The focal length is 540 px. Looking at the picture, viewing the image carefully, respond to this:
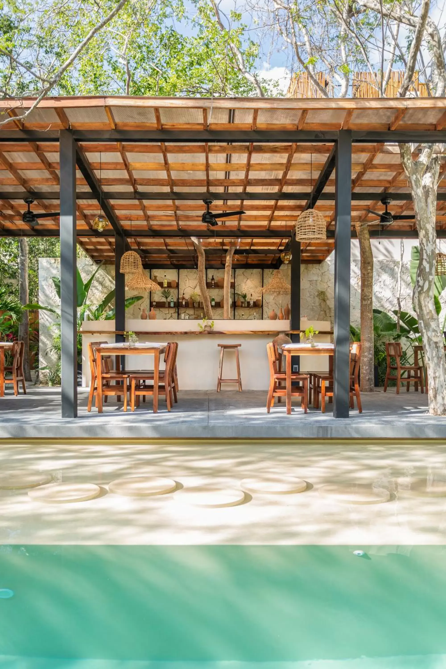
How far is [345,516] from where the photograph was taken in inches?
136

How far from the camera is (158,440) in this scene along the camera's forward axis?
19.7 feet

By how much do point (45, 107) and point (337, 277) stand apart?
3763 millimetres

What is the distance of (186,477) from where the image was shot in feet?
14.5

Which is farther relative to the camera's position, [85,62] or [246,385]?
[85,62]

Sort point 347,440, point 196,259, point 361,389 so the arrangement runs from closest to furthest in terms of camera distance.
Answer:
1. point 347,440
2. point 361,389
3. point 196,259

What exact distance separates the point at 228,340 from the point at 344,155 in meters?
4.79

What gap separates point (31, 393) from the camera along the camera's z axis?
10.1 m

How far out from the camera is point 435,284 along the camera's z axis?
11414mm

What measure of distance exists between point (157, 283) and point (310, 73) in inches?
275

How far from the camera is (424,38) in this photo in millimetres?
8852

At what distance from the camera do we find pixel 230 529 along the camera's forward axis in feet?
10.5

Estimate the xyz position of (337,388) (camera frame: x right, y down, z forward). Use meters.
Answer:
(1.36, 0.64, 6.38)

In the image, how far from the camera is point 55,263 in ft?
44.3

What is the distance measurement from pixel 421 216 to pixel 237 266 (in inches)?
339

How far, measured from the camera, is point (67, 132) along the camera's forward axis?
21.0 feet

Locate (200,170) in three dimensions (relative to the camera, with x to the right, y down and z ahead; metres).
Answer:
(-0.35, -2.48, 8.19)

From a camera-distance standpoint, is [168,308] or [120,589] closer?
[120,589]

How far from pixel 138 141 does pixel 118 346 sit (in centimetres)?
270

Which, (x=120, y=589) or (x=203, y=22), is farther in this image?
(x=203, y=22)

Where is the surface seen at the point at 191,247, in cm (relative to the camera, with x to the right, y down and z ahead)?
(-77, -214, 1328)

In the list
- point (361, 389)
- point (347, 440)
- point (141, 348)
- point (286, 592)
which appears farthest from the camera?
point (361, 389)

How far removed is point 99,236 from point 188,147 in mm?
4488
